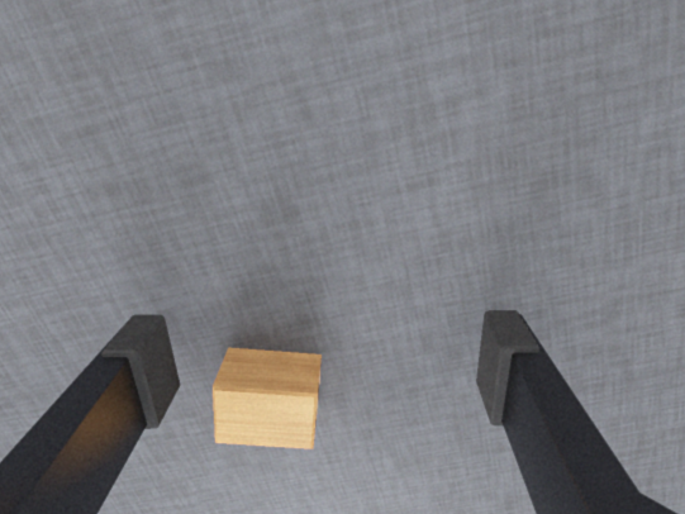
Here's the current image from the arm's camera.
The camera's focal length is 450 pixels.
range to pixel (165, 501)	16 cm
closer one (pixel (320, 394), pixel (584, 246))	Pixel (584, 246)
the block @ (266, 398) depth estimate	11 cm
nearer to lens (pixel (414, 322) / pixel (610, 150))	Pixel (610, 150)
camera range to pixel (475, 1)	9 cm
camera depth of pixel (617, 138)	10 cm
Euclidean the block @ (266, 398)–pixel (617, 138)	10 cm
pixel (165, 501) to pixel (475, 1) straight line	17 cm
